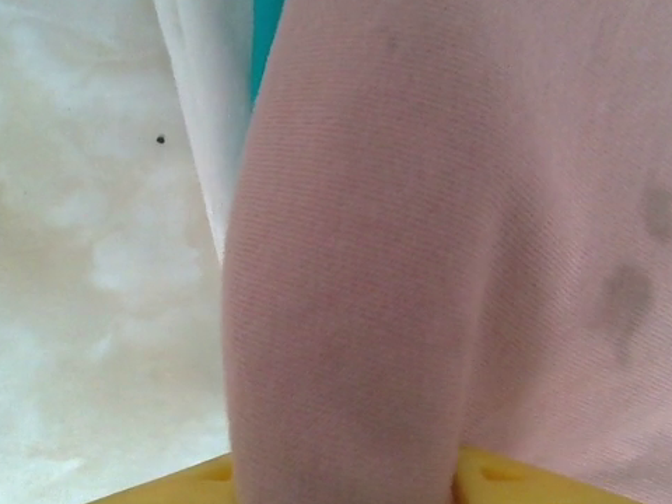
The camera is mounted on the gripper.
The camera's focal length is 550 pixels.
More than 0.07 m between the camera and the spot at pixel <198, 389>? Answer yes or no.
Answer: Yes.
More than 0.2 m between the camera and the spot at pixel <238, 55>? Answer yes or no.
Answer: No.
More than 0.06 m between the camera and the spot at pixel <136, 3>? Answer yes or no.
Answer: Yes.
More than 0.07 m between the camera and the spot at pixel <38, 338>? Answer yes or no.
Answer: Yes.
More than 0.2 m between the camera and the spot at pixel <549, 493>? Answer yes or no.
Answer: No.
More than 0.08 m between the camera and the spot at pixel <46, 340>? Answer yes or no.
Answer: Yes.
